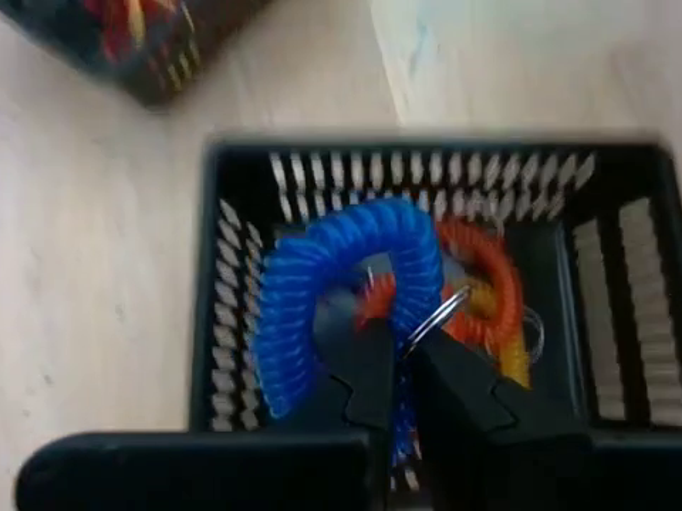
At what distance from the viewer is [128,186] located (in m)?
0.20

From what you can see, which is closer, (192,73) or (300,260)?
(300,260)

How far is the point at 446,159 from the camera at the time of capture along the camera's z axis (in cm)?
15.4

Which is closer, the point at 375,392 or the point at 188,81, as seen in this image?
the point at 375,392

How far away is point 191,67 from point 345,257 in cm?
14.9

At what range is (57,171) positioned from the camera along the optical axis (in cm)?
20.0

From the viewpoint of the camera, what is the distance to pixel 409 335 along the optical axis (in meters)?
0.09

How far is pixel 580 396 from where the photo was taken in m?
0.18

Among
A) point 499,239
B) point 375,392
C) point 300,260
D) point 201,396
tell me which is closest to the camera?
point 375,392

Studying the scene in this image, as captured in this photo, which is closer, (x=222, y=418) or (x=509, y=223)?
(x=222, y=418)

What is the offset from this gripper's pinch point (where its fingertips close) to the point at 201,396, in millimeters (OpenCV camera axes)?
(-52, 20, 18)

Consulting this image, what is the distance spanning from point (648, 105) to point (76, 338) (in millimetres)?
273

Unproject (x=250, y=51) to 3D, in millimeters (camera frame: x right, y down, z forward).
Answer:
(-42, -96, 217)

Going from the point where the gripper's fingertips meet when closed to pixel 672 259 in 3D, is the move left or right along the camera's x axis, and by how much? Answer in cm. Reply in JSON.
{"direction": "right", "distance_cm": 9.5}

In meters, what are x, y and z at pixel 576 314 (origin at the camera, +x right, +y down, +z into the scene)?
(0.096, 0.024, 0.184)

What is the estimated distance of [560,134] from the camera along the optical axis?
20.6 centimetres

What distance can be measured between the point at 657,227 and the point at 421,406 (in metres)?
0.12

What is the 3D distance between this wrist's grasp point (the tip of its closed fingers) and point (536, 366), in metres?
0.10

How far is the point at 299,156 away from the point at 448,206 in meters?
0.06

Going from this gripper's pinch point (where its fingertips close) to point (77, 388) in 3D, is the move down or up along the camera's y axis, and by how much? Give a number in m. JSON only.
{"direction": "down", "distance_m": 0.032}

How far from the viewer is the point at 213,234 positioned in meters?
0.14

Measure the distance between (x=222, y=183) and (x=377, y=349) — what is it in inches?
3.49

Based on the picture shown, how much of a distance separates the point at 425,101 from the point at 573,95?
0.07 m

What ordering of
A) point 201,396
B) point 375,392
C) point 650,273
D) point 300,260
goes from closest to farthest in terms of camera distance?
point 375,392 → point 300,260 → point 201,396 → point 650,273

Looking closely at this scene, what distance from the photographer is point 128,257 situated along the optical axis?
7.53 inches

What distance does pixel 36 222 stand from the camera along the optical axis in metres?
0.20

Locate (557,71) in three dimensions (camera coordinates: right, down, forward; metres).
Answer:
(0.103, -0.088, 0.214)
